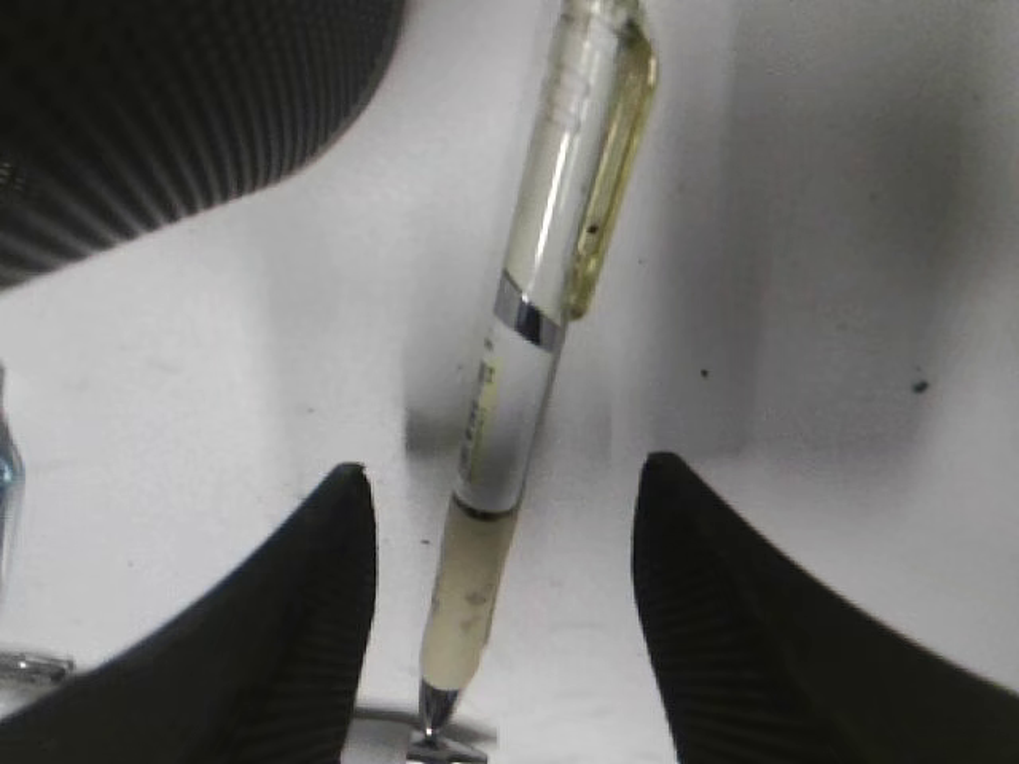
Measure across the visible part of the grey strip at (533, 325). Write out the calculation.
Actual span ≈ 1.3 cm
Edges: (499, 293), (557, 348)
Span in pixels = √((557 - 499)² + (348 - 293)²) = 80 px
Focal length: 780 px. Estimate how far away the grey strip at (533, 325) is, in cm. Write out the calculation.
Depth = focal length × actual span / span in pixels = 780 × 1.3 / 80 = 12.7 cm
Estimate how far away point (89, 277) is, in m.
0.133
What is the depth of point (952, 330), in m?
0.130
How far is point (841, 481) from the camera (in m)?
0.141
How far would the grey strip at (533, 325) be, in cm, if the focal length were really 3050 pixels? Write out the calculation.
Depth = focal length × actual span / span in pixels = 3050 × 1.3 / 80 = 49.6 cm
